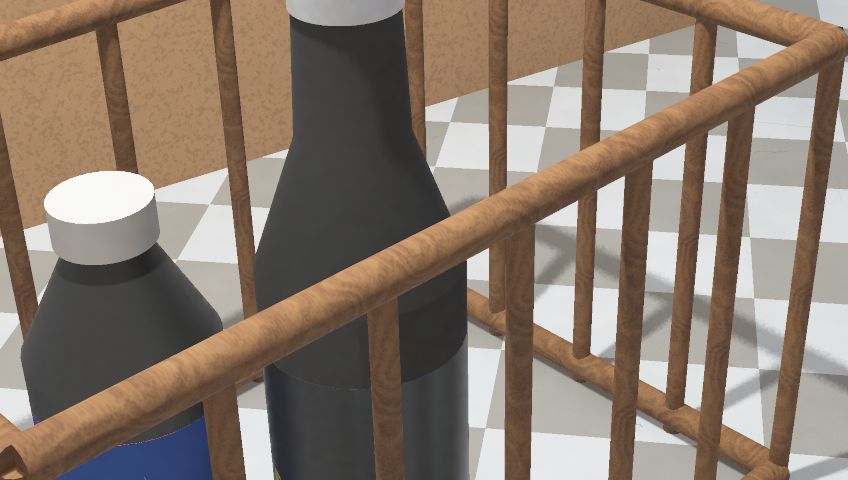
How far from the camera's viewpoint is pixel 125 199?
38.7 centimetres

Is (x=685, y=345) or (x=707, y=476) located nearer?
(x=707, y=476)

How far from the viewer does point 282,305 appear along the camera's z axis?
30.1cm

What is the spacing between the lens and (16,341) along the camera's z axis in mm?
608

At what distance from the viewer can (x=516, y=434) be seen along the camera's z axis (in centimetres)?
37.9

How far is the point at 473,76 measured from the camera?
809 millimetres

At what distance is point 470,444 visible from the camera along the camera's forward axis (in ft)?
1.77

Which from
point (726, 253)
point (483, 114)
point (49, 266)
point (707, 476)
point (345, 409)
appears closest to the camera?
point (345, 409)

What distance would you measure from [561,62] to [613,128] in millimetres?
88

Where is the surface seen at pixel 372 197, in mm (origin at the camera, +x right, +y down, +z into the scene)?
(-13, -11, 365)

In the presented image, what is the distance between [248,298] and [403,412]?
0.18 metres

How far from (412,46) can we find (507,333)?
23.3cm

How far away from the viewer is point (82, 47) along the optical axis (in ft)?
2.19

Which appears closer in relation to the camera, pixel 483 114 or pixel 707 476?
pixel 707 476

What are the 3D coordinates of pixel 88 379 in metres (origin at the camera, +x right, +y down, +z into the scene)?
(-0.093, 0.038, 0.389)

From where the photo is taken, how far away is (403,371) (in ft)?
1.25

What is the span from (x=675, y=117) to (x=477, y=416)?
212 mm
